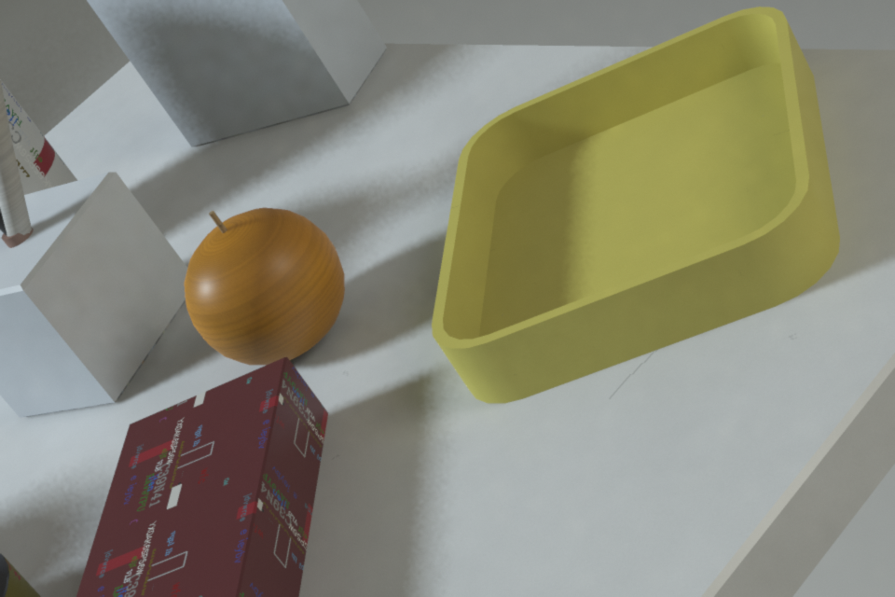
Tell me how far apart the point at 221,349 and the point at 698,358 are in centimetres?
21.8

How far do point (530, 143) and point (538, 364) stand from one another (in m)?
0.163

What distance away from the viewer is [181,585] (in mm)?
586

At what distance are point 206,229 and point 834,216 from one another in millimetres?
381

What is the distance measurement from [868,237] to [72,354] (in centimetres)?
36.2

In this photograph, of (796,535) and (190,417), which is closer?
(796,535)

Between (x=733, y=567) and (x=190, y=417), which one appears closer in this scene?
(x=733, y=567)

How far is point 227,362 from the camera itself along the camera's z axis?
0.765 meters

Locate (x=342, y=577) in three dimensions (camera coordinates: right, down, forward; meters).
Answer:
(-0.036, 0.097, 0.600)

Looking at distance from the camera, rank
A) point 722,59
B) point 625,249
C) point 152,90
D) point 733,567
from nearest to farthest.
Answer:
point 733,567, point 625,249, point 722,59, point 152,90

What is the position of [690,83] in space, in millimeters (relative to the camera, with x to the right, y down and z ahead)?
(102, -90, 729)

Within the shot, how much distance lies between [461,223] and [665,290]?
0.128 meters

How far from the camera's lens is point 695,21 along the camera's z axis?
2.323m

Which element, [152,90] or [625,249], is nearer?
[625,249]

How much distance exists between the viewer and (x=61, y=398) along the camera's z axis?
80.1 centimetres

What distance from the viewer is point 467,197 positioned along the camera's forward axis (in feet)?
2.349

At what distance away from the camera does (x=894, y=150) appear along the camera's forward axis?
0.630 metres

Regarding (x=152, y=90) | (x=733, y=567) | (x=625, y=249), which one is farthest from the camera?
(x=152, y=90)

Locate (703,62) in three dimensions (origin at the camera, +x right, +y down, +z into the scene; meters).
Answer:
(0.107, -0.099, 0.723)

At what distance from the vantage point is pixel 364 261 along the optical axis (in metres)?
0.773

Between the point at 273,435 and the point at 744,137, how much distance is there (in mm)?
219

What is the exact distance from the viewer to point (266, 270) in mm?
699

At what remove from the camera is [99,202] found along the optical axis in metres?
0.797
